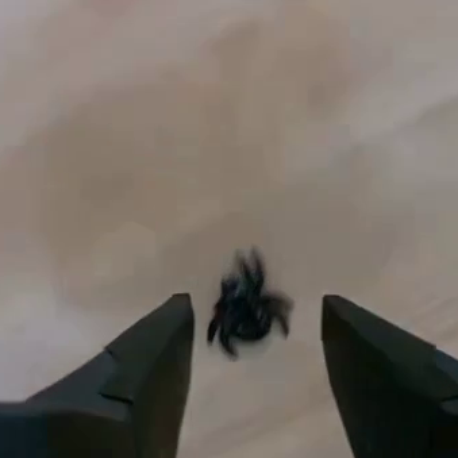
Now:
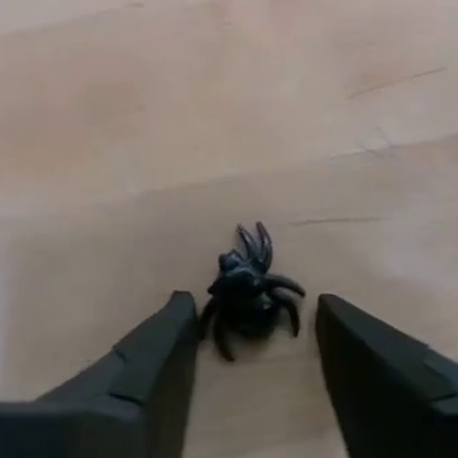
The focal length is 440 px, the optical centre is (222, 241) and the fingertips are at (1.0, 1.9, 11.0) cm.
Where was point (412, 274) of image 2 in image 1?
[391, 254]
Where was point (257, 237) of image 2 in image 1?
[252, 258]
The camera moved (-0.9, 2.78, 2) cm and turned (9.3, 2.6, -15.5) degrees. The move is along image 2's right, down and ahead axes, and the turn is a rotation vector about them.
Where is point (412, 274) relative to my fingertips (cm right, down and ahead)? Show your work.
Match in image 1: (391, 254)
Lens distortion: small
With the camera's turn undone = (391, 254) rotated by (-9.3, -2.6, 15.5) degrees = (353, 368)
Shift in y = 368 - 274 = 94 px
Pixels from centre = 368 - 241 = 127 px
Depth = (focal length * move down - pixels from centre * move ahead) / shift = (440 * 2.78 - 127 * 2) / 94 = (1223.2 - 254) / 94 = 969.2 / 94 = 10.3 cm
Right of the camera = (x - centre x) * depth / focal length = (412 - 222) * 10.3 / 440 = 4.4 cm
Down from the camera = (y - centre y) * depth / focal length = (274 - 241) * 10.3 / 440 = 0.8 cm
From the fingertips = (right, down, depth) - fingertips = (4.4, 0.8, 10.3) - (1.0, 1.9, 11.0) = (3.4, -1.1, -0.7) cm
Between the fingers? maybe
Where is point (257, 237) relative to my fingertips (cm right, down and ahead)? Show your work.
Match in image 1: (252, 258)
Lens distortion: small
With the camera's turn undone = (252, 258) rotated by (-9.3, -2.6, 15.5) degrees = (217, 335)
Shift in y = 335 - 237 = 98 px
Pixels from centre = 335 - 241 = 94 px
Depth = (focal length * move down - pixels from centre * move ahead) / shift = (440 * 2.78 - 94 * 2) / 98 = (1223.2 - 188) / 98 = 1035.2 / 98 = 10.6 cm
Right of the camera = (x - centre x) * depth / focal length = (257 - 222) * 10.6 / 440 = 0.8 cm
Down from the camera = (y - centre y) * depth / focal length = (237 - 241) * 10.6 / 440 = -0.1 cm
From the fingertips = (right, down, depth) - fingertips = (0.8, -0.1, 10.6) - (1.0, 1.9, 11.0) = (-0.2, -2.0, -0.4) cm
Between the fingers? no
